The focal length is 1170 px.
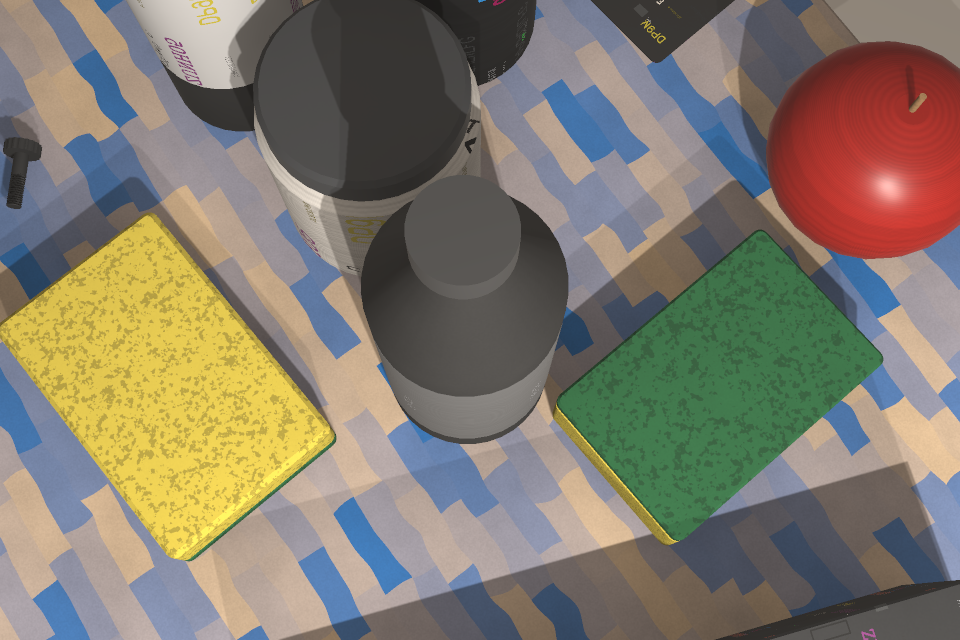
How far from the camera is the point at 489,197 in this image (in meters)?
0.302

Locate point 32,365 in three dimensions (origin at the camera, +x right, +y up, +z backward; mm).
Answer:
(-166, -17, -434)

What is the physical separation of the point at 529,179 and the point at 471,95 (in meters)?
0.095

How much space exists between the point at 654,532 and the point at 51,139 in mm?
290

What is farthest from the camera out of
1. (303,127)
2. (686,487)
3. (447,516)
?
(447,516)

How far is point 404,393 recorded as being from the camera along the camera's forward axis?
1.290 feet

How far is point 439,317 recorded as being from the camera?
0.321 m

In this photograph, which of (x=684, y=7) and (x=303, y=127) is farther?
(x=684, y=7)

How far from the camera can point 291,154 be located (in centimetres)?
37.6

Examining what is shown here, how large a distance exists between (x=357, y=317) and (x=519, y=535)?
10.6cm

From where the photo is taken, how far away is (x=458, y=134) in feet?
1.249

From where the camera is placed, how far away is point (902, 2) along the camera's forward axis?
1.351 meters

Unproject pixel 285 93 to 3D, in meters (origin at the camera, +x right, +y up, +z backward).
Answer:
(-0.063, 0.074, -0.382)

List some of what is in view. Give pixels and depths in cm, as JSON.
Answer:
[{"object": "bottle", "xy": [465, 308], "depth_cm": 31.7}]

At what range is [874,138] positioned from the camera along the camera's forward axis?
15.95 inches

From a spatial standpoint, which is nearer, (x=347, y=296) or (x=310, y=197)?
(x=310, y=197)

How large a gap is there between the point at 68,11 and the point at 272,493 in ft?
0.740

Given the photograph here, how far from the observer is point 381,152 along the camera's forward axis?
37.6cm
